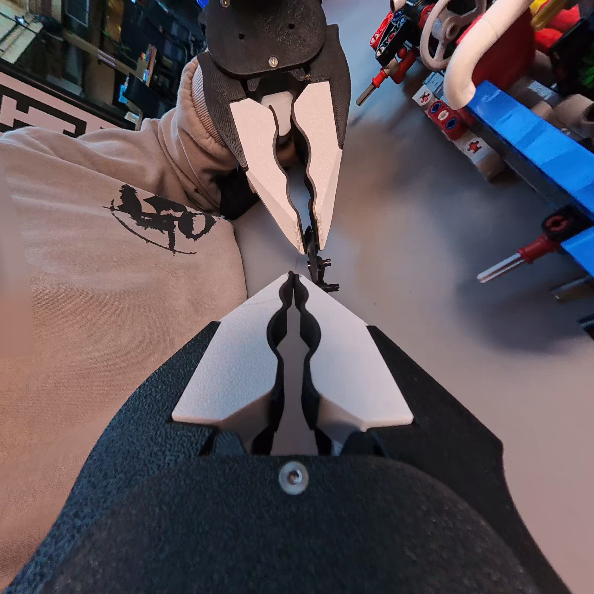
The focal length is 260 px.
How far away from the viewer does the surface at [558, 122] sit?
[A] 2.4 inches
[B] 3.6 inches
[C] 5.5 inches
[B] 3.6 inches

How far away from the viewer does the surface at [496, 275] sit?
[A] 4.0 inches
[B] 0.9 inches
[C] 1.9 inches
[A] 4.0 inches

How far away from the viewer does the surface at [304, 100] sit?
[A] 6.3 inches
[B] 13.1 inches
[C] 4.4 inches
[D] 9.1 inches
[A] 6.3 inches

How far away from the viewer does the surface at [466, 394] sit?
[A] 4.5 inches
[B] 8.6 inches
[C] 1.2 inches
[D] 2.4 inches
[A] 4.5 inches

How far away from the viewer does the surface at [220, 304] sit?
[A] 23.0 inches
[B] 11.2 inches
[B] 11.2 inches

